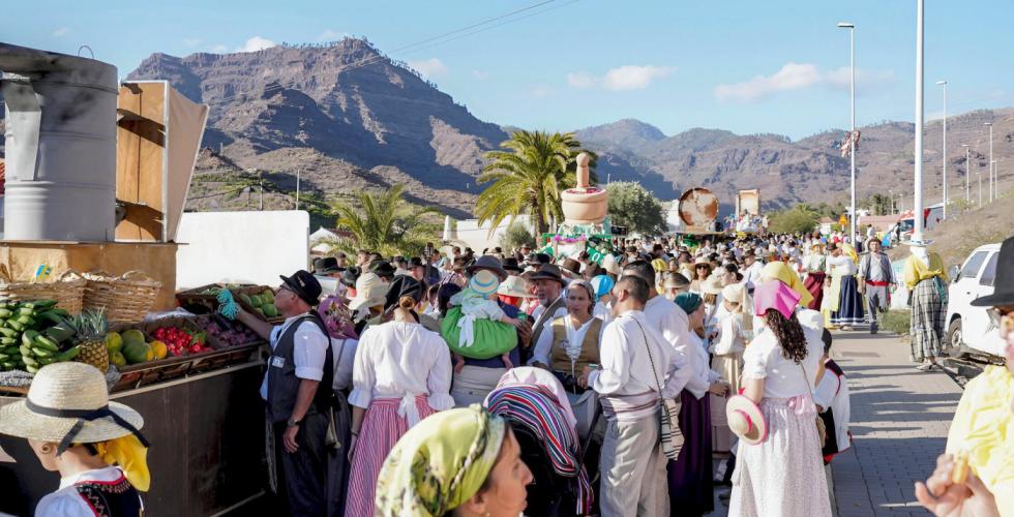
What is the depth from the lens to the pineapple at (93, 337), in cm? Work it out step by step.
Edges: (99, 309), (105, 373)
Physical size across the line of sight ≈ 37.1 cm
Apparent size = sqrt((105 - 99)^2 + (373 - 309)^2) = 64 px
Focal length ≈ 880 px
Depth = focal length * physical size / apparent size = 880 * 37.1 / 64 = 510.1 cm
